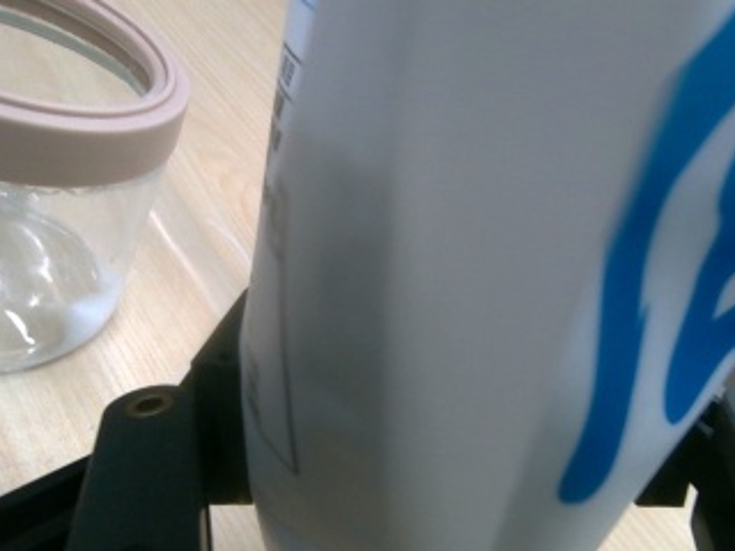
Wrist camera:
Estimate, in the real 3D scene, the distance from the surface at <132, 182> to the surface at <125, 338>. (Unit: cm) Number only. 7.7
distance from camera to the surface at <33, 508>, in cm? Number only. 6.4
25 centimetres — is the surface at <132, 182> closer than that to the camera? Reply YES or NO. YES
